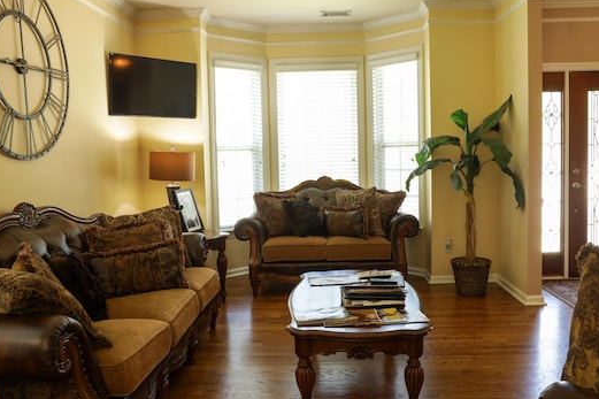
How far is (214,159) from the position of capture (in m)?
5.29

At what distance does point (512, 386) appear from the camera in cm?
283

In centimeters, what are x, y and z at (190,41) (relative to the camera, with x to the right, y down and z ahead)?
(-107, -155, 495)

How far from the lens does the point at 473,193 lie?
483 cm

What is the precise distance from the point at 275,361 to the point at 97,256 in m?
1.28

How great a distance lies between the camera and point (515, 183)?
431cm

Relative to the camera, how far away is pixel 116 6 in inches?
179

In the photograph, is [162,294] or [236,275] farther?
[236,275]

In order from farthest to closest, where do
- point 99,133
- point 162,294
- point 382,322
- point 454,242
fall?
point 454,242
point 99,133
point 162,294
point 382,322

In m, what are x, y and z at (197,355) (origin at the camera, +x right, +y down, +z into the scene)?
(-0.68, 1.03, 3.39)

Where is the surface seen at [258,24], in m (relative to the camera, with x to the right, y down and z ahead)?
(-0.45, -1.92, 5.51)

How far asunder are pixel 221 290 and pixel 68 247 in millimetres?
1622

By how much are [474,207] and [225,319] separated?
2.46 meters

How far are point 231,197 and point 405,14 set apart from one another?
2.66 meters

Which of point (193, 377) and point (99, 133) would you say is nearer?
point (193, 377)

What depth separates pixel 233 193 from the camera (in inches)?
218

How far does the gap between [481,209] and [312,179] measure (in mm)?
1794

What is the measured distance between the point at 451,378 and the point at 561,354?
0.87 meters

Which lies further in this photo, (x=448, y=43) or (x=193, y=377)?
(x=448, y=43)

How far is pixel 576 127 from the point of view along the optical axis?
4.83 meters

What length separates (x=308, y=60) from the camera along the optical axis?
561cm

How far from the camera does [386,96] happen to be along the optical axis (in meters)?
5.49

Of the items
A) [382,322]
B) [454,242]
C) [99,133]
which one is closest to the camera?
[382,322]
